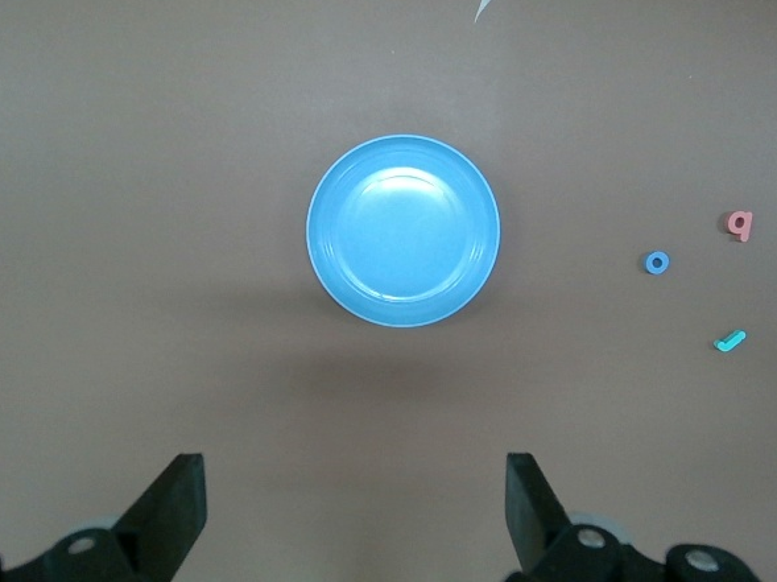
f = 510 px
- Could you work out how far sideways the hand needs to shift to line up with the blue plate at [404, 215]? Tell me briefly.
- Close to 1.0 inches right.
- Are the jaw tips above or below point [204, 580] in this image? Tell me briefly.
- In the image, the jaw tips are above point [204, 580].
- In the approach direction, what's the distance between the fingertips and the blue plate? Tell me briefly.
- 15.2 inches forward.
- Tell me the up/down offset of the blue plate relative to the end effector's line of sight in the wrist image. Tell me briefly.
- Just 3.4 inches up.
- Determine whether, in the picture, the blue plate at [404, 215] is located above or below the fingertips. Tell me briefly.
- In the picture, the blue plate at [404, 215] is above the fingertips.
